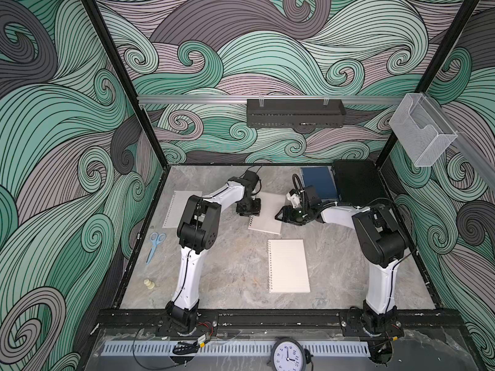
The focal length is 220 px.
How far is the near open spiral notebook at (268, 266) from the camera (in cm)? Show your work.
Endpoints: (268, 239), (269, 293)
Physical size: about 20.2 cm
Apparent size = sqrt((269 - 268)^2 + (293 - 239)^2) = 54 px
Depth = focal length * physical size / apparent size = 220 * 20.2 / 54 = 82.3 cm
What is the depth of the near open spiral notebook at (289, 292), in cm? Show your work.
Endpoints: (269, 293), (309, 292)
Physical size: about 14.8 cm
Apparent size = sqrt((309 - 269)^2 + (293 - 292)^2) = 40 px
Depth = focal length * physical size / apparent size = 220 * 14.8 / 40 = 81.4 cm
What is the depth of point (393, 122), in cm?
100.1
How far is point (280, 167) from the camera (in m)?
1.233
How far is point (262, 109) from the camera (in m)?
0.951
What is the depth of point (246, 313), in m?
0.780
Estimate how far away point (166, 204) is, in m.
1.068
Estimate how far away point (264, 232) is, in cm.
97.4
